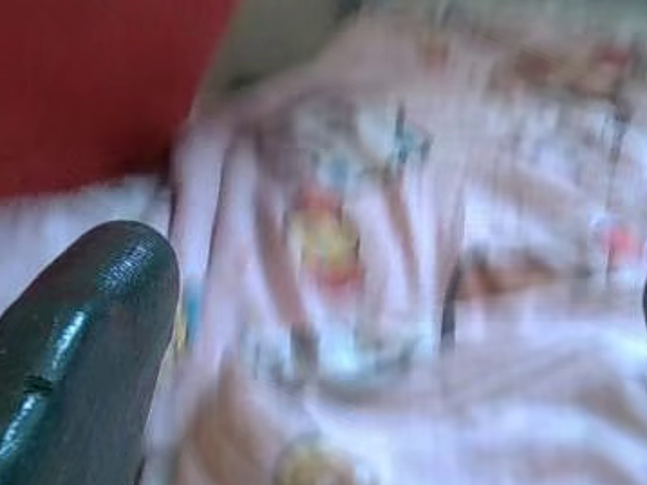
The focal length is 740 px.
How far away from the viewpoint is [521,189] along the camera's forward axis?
74.1 centimetres

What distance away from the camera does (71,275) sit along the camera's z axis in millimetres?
85

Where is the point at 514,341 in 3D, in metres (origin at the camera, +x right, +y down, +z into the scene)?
(0.138, 0.071, 0.521)

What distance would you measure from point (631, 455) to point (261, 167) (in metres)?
0.464

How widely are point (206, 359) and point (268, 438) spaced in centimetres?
10.1

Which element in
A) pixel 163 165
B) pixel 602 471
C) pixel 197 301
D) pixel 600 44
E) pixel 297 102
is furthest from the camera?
pixel 600 44

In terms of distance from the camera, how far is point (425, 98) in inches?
35.54

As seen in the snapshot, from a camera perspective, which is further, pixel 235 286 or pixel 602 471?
pixel 235 286

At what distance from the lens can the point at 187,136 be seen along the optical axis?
796 mm

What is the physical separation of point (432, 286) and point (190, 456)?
0.870 feet

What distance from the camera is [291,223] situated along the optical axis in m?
0.665

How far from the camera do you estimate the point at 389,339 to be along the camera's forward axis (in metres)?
0.539

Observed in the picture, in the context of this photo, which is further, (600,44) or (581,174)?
(600,44)

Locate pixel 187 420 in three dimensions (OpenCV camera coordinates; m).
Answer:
(-0.082, 0.107, 0.443)

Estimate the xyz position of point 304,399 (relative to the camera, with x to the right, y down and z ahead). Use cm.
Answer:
(-1.2, 10.3, 48.1)

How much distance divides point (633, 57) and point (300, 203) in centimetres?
61.7

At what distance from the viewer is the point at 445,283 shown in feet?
2.008

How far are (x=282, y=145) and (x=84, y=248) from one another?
0.714m

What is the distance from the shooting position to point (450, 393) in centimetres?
48.9

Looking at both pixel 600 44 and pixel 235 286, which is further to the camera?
pixel 600 44

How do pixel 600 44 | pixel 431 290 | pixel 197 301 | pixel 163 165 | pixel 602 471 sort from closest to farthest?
1. pixel 602 471
2. pixel 197 301
3. pixel 431 290
4. pixel 163 165
5. pixel 600 44

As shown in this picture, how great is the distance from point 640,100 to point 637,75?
3.06 inches

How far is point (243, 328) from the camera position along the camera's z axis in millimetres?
524
